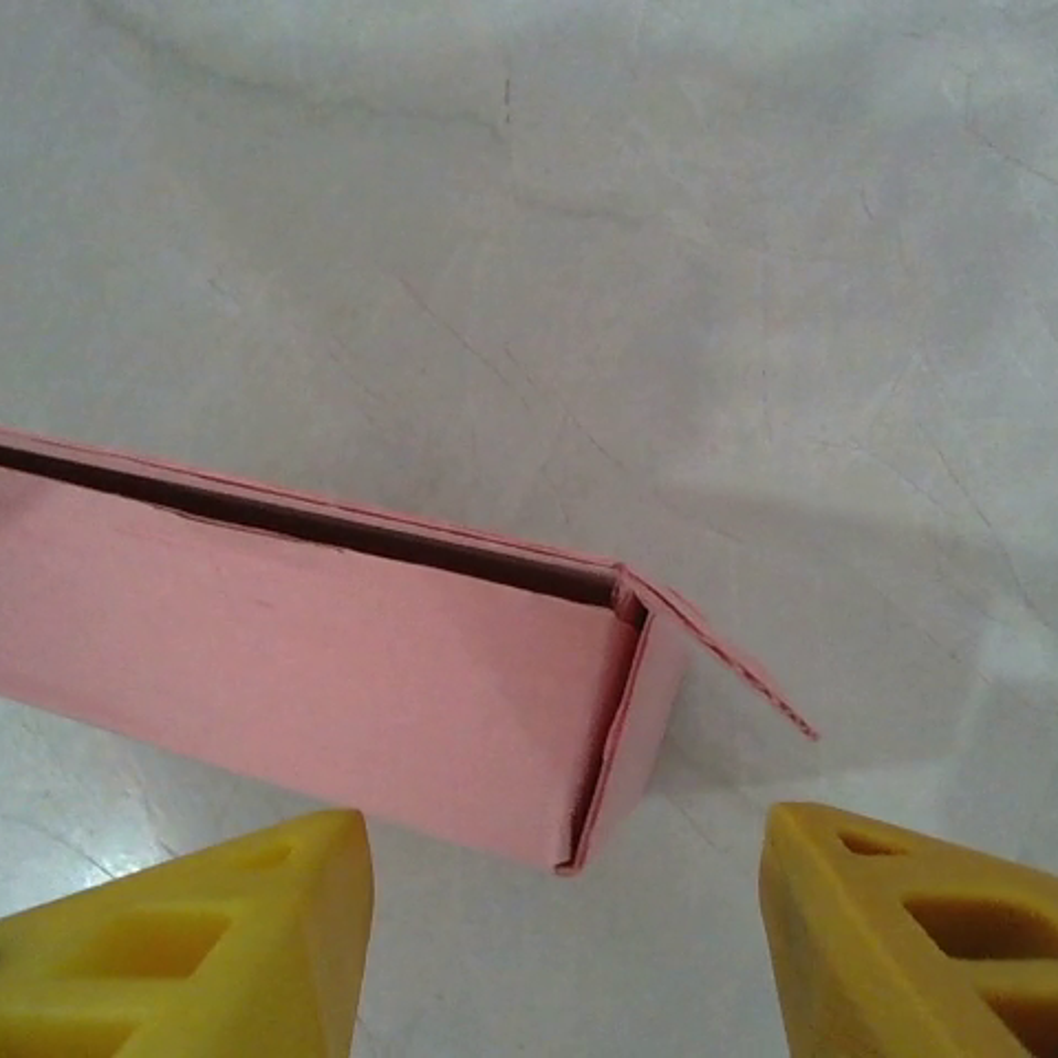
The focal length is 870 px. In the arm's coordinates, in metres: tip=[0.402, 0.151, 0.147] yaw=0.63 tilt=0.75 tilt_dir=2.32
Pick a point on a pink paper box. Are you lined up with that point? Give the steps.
Pink paper box: at (463, 684)
Where the gripper would land if it went straight down: (587, 840)
Gap right in the picture ≈ -0.017 m
Gap up in the picture ≈ 0.022 m
Picture right, in the arm's axes = (cos(yaw), sin(yaw)) = (cos(0.63), sin(0.63)) = (0.808, 0.589)
Picture up, in the arm's axes = (-sin(yaw), cos(yaw)) = (-0.589, 0.808)
Move = gap right * picture right + gap up * picture up = -0.017 * (0.808, 0.589) + 0.022 * (-0.589, 0.808) = (-0.027, 0.008) m
Goal = tip + move = (0.402, 0.151) + (-0.027, 0.008) = (0.375, 0.159) m
Length of the move = sqrt((-0.027)^2 + 0.008^2) = 0.028 m
Lined up (within 0.02 m)? 0.028 >= 0.02, so no
